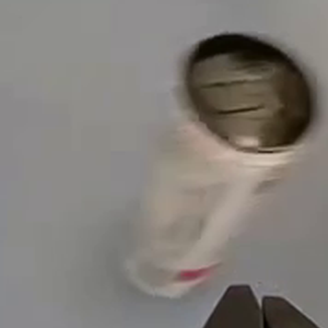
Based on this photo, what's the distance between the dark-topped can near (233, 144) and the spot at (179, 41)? ~25.3 cm
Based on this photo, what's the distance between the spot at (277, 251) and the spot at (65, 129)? ~15.5 cm
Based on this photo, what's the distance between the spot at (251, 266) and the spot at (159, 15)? ~20.6 cm
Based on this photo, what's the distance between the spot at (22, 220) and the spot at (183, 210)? ~13.3 cm
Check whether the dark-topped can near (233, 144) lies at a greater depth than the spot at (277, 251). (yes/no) no
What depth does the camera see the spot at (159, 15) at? ~46.0 cm
